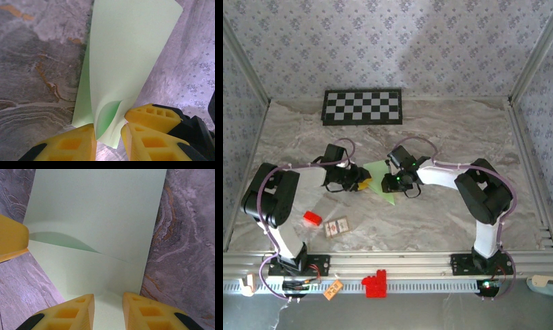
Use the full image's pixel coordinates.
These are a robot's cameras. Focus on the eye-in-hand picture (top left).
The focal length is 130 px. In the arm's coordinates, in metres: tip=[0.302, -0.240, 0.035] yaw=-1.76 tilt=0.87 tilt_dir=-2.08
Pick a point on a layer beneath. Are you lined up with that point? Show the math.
Layer beneath: at (84, 105)
Spot straight below the gripper: (94, 116)
Gap right in the picture ≈ -0.005 m
Gap up in the picture ≈ 0.014 m
Picture right, in the arm's axes = (cos(yaw), sin(yaw)) = (cos(-1.76), sin(-1.76)) = (-0.188, -0.982)
Picture up, in the arm's axes = (-sin(yaw), cos(yaw)) = (0.982, -0.188)
Move = gap right × picture right + gap up × picture up = -0.005 × (-0.188, -0.982) + 0.014 × (0.982, -0.188) = (0.015, 0.002) m
Target = tip + move = (0.302, -0.240) + (0.015, 0.002) = (0.317, -0.238) m
Length of the move = √(0.015² + 0.002²) = 0.015 m
Lined up (within 0.02 m)? 0.015 < 0.02, so yes
